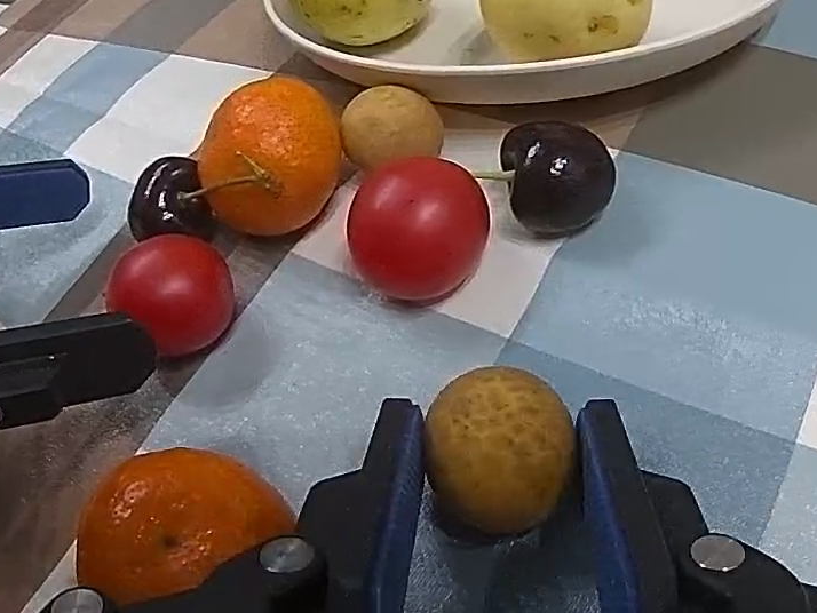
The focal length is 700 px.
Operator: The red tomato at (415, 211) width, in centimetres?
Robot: Side to side, the width of the red tomato at (415, 211) is about 3.4 centimetres.
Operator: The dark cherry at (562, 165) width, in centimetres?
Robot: Side to side, the width of the dark cherry at (562, 165) is about 2.7 centimetres.
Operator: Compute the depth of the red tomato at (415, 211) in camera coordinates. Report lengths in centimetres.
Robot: The red tomato at (415, 211) sits 15.9 centimetres from the camera.
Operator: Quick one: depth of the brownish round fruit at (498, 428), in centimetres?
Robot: In this image, the depth of the brownish round fruit at (498, 428) is roughly 11.4 centimetres.
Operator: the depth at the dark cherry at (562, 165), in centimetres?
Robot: The dark cherry at (562, 165) sits 16.9 centimetres from the camera.
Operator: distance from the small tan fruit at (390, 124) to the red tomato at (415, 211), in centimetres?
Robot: From the small tan fruit at (390, 124) to the red tomato at (415, 211) it is 3.9 centimetres.
